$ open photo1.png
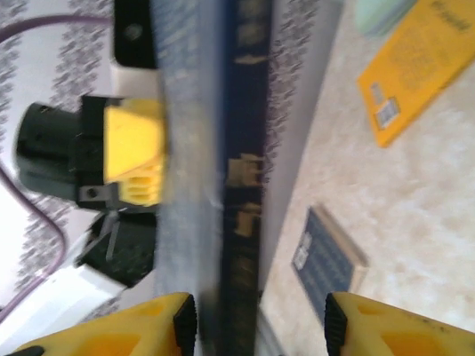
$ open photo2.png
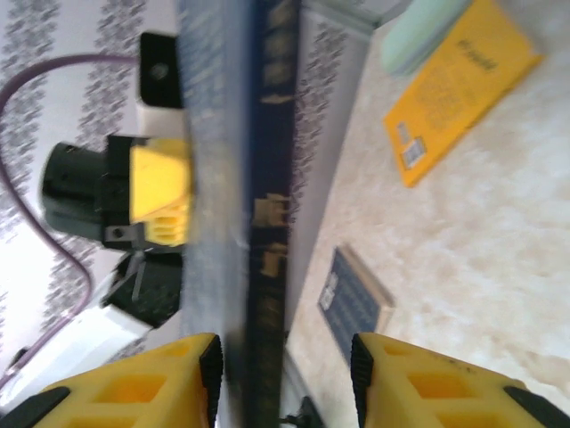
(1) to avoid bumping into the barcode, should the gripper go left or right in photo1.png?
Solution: left
